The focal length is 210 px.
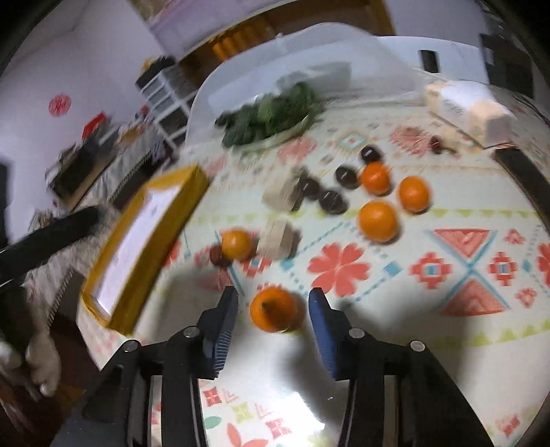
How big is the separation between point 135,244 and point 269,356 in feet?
1.225

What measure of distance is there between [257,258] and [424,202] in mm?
177

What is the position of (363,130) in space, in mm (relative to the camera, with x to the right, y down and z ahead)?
(147, -172, 285)

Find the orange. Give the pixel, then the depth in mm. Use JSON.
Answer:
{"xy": [274, 309], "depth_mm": 145}

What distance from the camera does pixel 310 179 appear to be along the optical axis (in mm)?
227

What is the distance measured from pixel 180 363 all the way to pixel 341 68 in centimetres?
52.5

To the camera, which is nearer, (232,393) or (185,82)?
(232,393)

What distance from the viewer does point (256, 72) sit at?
457mm

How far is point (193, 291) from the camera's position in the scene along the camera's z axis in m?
0.233

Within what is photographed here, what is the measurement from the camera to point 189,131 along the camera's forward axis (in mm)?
558

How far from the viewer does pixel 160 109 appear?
1282 mm

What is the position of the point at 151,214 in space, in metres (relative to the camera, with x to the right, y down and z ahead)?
(-0.275, -0.052, 0.424)

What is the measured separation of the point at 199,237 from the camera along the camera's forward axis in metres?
0.291

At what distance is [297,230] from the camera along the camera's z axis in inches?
8.70

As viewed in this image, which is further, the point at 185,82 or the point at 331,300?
the point at 185,82

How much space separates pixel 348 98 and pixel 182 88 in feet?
4.770

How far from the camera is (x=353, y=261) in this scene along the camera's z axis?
173 millimetres

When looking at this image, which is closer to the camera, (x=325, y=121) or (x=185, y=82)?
(x=325, y=121)
